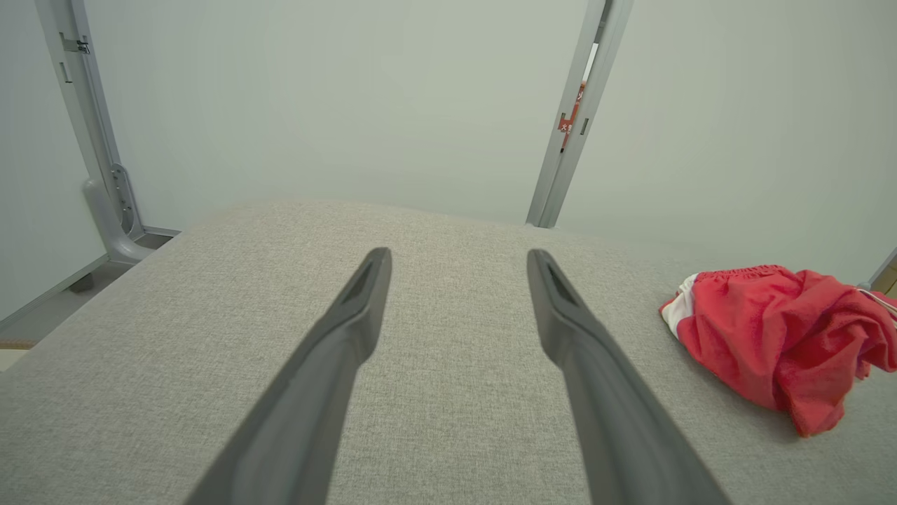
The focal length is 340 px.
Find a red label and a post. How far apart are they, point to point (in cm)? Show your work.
Red label: pixel (565, 124), depth ≈ 72.5 cm
Post: pixel (557, 182), depth ≈ 78.9 cm
Offset in the image plane ≈ 11.4 cm
Depth offset = 78.9 - 72.5 = 6.4 cm
Straight-line distance = sqrt(offset in the image plane^2 + depth offset^2) = sqrt(11.4^2 + 6.4^2) = 13.1 cm
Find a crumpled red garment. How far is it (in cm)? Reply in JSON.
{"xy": [770, 336], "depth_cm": 24.1}
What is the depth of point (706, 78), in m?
0.673
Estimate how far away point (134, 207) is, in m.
0.825
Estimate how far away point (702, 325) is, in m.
0.291
